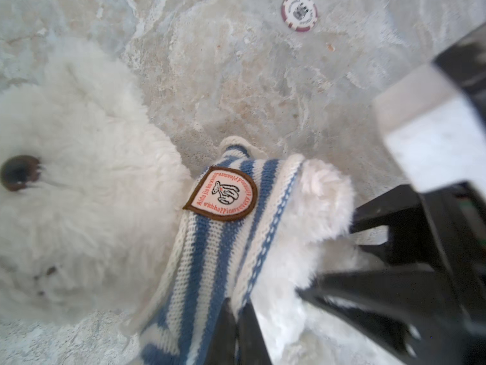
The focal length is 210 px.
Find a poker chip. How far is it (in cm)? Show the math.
Position in the image: (299, 12)
Edges: (281, 15), (317, 11)
Apparent size = √((317 − 281)² + (15 − 11)²) = 36 px
True size ≈ 4.2 cm
Distance from the camera = focal length × true size ÷ apparent size = 210 × 4.2 ÷ 36 = 24.5 cm
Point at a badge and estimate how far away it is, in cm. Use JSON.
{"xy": [221, 194], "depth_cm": 11.8}
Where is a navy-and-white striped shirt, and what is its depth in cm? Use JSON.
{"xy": [215, 246], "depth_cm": 10.9}
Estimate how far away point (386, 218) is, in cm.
12.3
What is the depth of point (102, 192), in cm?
12.0
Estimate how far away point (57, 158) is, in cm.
11.9
